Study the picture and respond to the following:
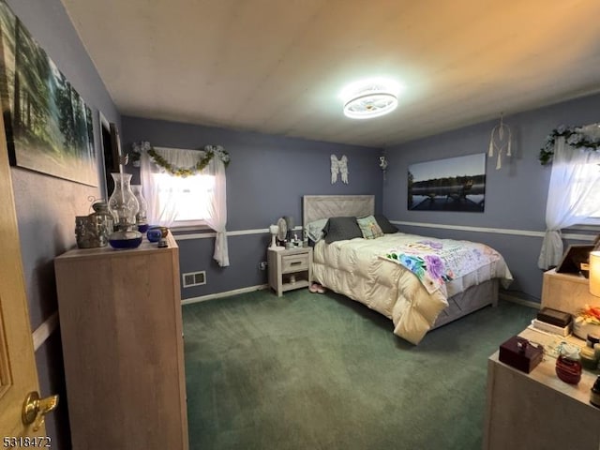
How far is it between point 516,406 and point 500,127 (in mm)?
3358

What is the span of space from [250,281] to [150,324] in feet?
8.91

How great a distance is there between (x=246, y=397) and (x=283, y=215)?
262 centimetres

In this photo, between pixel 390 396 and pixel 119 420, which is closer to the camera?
pixel 119 420

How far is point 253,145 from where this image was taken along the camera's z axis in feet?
12.1

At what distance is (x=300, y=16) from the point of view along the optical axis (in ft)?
4.53

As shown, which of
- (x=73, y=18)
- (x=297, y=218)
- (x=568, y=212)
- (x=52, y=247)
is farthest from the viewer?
(x=297, y=218)

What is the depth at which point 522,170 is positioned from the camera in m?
3.09

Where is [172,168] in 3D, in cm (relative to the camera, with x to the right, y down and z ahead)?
(-158, -70, 313)

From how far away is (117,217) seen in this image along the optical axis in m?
1.37

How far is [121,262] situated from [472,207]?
4.08m

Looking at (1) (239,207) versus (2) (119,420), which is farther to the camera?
(1) (239,207)

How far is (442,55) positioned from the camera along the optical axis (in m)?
1.76

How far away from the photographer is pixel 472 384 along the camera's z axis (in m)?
1.84

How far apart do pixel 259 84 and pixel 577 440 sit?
2707 millimetres

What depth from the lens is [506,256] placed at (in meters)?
3.28

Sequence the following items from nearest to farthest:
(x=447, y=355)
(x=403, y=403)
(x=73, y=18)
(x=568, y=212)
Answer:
(x=73, y=18) → (x=403, y=403) → (x=447, y=355) → (x=568, y=212)

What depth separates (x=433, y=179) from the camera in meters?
4.04

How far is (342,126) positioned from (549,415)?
3228 millimetres

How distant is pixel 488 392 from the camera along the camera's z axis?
44.5 inches

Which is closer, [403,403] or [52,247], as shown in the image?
[52,247]

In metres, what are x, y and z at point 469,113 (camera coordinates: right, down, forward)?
(2.02, -1.32, 3.01)

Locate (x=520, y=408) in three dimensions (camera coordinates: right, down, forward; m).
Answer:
(0.90, 0.75, 1.03)
